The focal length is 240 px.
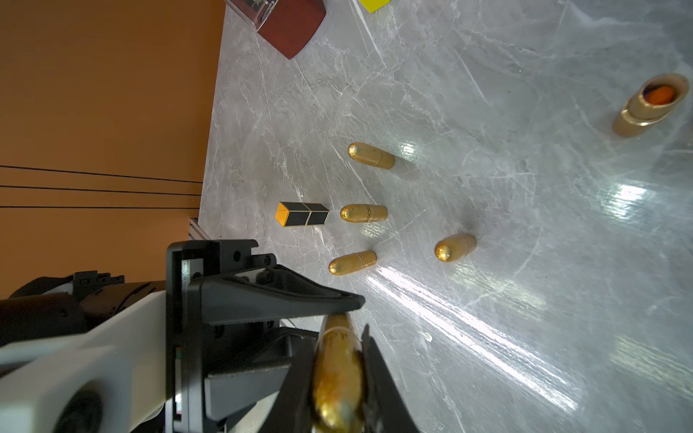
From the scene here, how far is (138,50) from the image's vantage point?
513 millimetres

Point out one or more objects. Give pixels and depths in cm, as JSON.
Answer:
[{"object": "spare tubes", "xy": [369, 156], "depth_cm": 24.5}]

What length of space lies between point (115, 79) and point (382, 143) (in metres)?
0.58

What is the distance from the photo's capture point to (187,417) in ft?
0.40

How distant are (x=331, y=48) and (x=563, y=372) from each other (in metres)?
0.42

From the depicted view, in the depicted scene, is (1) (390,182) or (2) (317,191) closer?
(1) (390,182)

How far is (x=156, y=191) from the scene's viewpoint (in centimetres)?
61.1

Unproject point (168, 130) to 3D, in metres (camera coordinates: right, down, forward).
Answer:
(-0.414, -0.185, 0.590)

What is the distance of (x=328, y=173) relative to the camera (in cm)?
35.5

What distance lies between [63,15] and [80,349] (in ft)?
2.15

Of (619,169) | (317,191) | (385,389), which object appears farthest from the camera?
(317,191)

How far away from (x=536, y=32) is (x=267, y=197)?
0.41 m

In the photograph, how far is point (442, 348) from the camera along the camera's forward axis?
249mm

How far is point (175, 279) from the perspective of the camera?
13.6cm

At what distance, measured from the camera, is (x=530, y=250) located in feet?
0.67

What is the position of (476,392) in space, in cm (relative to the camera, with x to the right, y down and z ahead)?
(13.0, 16.0, 22.9)

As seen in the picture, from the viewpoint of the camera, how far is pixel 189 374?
0.12 metres

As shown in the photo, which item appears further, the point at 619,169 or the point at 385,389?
the point at 619,169
